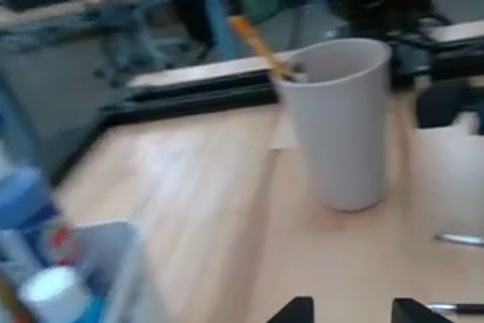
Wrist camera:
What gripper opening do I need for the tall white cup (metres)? 0.069
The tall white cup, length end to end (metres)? 0.130
